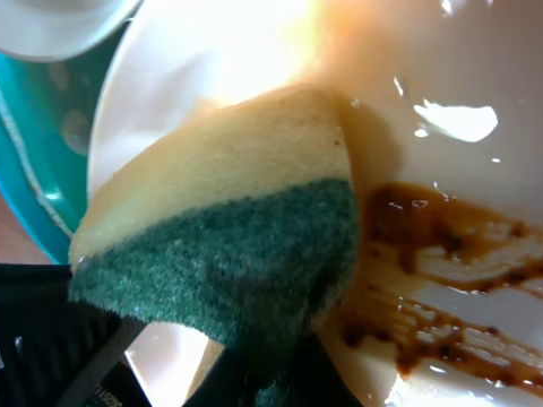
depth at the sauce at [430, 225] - 7.6 cm
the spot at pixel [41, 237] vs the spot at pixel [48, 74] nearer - the spot at pixel [48, 74]
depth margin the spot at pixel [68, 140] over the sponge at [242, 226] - 7.8 cm
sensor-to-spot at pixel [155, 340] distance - 12.7 cm
